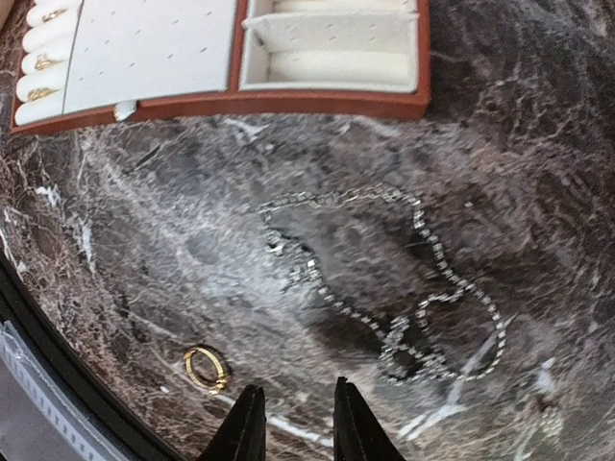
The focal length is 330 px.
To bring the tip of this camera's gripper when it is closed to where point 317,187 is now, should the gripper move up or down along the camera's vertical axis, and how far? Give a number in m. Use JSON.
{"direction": "up", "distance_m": 0.067}

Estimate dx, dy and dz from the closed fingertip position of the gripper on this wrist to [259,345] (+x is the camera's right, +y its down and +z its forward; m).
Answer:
(-0.017, -0.004, 0.039)

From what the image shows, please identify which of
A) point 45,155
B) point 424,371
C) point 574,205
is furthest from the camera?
point 45,155

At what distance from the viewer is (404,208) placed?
110mm

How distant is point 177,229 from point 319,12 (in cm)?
10.1

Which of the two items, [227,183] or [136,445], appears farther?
[136,445]

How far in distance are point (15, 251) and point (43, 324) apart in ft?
0.191

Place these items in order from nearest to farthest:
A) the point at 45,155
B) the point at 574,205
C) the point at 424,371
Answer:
1. the point at 574,205
2. the point at 424,371
3. the point at 45,155

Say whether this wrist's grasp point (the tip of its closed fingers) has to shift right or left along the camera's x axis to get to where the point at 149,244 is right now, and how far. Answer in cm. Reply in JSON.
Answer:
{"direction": "left", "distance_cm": 6.9}

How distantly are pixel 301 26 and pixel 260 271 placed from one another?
0.295ft

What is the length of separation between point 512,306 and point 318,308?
0.075 meters

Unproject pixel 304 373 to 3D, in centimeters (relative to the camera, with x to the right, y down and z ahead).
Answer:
(0.2, 5.9, 12.9)

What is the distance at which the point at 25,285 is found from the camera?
182 mm

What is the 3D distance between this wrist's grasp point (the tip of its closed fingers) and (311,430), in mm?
57

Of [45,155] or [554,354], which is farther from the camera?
[45,155]

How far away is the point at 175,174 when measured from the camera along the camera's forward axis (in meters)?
0.132

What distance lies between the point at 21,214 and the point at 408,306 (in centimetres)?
24.3

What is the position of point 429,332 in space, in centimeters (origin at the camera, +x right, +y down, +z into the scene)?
(4.9, 3.8, 11.3)

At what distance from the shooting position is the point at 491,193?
0.100 meters

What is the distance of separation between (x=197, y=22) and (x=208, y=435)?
0.632 ft

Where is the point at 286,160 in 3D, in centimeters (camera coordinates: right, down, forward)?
(-0.4, -2.6, 11.8)

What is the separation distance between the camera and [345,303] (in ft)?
0.394

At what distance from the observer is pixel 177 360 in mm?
147

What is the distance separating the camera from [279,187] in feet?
0.395

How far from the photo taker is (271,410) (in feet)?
0.449

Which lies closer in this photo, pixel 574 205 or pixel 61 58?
pixel 574 205

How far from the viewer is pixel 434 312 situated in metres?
0.111
